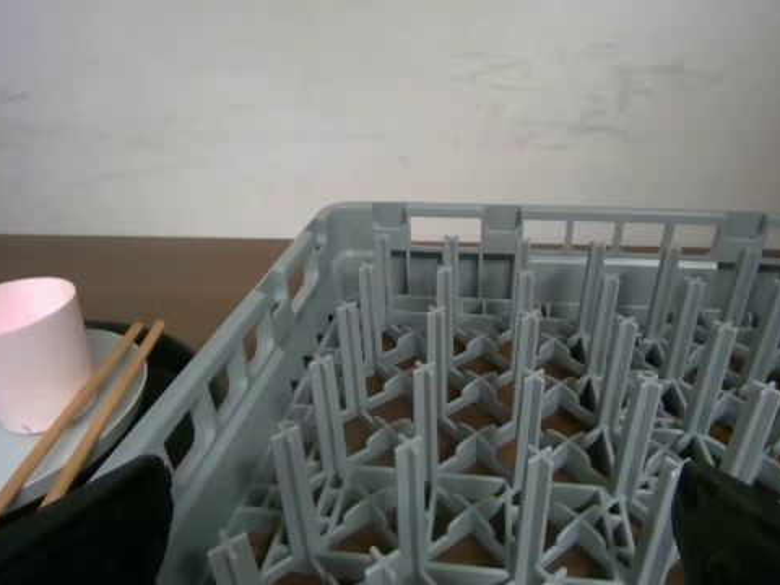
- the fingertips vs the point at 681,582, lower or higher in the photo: Higher.
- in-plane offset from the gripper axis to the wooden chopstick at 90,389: Left by 21.9 cm; down by 13.1 cm.
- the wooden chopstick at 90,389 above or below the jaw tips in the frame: Above.
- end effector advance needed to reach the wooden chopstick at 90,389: 21.4 cm.
